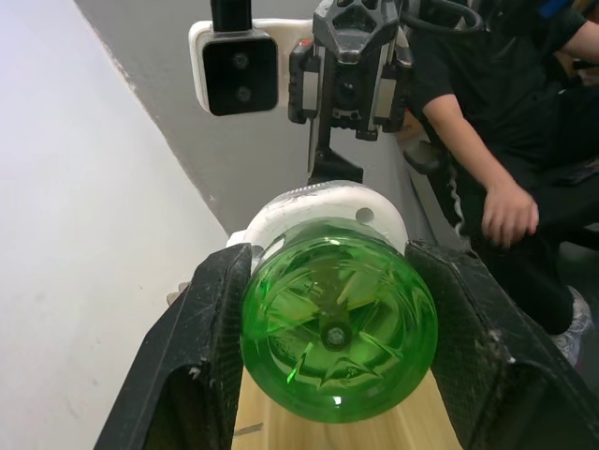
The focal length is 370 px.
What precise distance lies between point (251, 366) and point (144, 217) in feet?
1.545

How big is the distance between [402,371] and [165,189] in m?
0.598

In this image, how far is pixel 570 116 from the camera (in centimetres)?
87.3

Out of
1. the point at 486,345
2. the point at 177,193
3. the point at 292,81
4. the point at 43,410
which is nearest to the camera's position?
the point at 486,345

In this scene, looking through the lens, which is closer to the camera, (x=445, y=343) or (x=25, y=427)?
(x=445, y=343)

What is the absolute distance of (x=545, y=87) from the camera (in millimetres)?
885

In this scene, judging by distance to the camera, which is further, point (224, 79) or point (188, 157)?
point (188, 157)

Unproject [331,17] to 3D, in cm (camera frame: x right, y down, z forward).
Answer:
(1.1, -6.9, 12.4)

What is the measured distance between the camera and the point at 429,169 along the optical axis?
0.930m

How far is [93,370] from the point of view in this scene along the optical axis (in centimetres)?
30.0

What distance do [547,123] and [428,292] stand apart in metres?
1.011

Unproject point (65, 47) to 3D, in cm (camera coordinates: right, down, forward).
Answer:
(-33.6, -25.0, 51.8)

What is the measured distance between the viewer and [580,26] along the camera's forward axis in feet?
2.788

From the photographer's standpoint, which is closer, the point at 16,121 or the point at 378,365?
the point at 378,365

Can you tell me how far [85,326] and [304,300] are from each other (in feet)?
1.016

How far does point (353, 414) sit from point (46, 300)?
0.303 meters

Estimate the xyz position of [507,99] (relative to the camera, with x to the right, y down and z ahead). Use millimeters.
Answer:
(499, -293, 870)

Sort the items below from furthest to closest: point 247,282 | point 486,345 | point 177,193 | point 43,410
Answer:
point 177,193
point 43,410
point 247,282
point 486,345

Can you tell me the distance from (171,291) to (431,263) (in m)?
0.451

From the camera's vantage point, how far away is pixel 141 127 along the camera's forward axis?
64.8 cm

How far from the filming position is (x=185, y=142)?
699 millimetres

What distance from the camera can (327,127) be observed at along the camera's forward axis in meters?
0.187

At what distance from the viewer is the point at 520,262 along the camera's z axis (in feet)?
2.800
